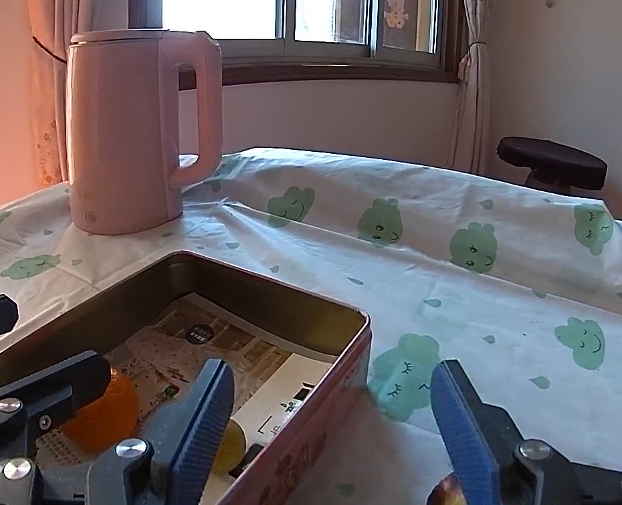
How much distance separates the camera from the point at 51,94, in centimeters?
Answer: 78.6 centimeters.
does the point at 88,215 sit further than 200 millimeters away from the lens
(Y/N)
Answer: Y.
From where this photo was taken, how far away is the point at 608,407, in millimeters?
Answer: 192 millimeters.
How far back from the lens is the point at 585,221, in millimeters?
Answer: 327 millimeters.
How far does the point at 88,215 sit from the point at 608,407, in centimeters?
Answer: 49.1 centimeters.
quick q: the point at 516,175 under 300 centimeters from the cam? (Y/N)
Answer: Y.
